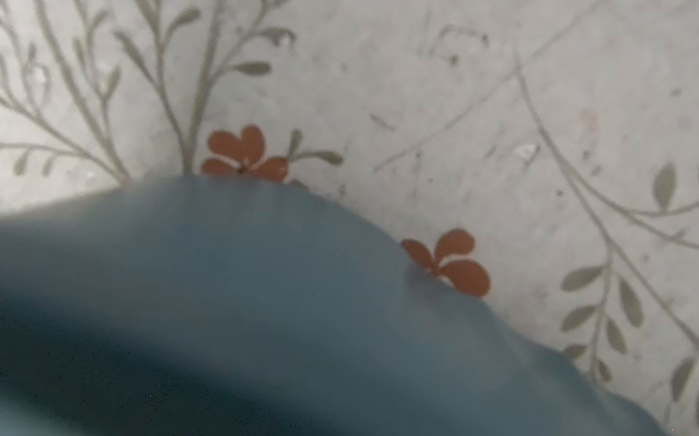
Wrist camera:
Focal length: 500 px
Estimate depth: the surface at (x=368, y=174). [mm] Approximately 81 millimetres.
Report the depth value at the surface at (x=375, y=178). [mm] Approximately 81 millimetres.
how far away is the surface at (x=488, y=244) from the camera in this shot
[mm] Approximately 82 millimetres.
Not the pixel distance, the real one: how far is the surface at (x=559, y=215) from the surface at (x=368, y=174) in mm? Approximately 32 millimetres.
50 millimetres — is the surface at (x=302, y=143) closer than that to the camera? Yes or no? No.
